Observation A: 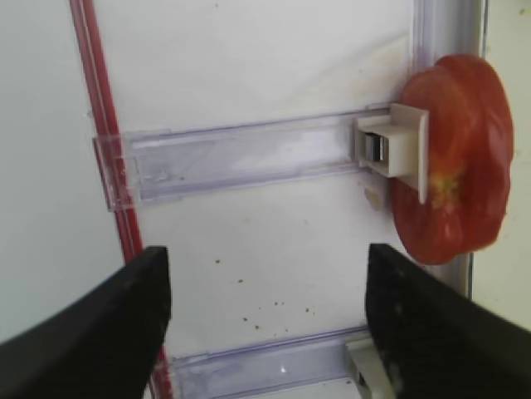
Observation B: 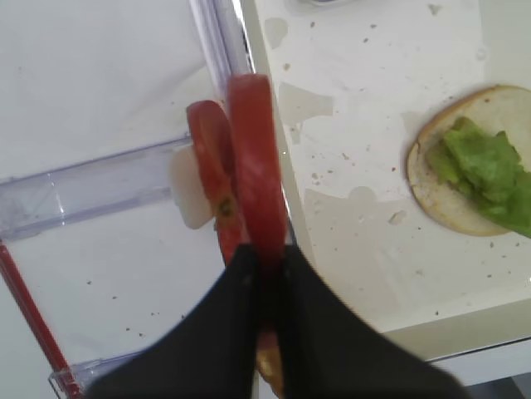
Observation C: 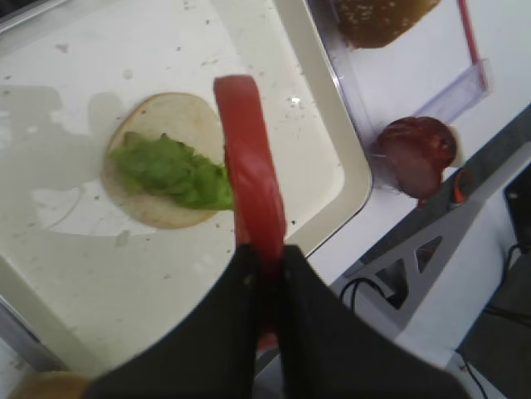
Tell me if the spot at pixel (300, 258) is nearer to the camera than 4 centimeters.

No

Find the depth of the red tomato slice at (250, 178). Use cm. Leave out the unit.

10.4

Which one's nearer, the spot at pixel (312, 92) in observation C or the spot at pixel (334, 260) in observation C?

spot at pixel (312, 92) in observation C

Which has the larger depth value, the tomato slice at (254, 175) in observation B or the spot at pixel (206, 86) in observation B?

spot at pixel (206, 86) in observation B

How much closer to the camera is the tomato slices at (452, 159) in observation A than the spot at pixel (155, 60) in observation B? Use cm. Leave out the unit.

5.2

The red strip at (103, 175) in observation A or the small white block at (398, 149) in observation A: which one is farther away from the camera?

red strip

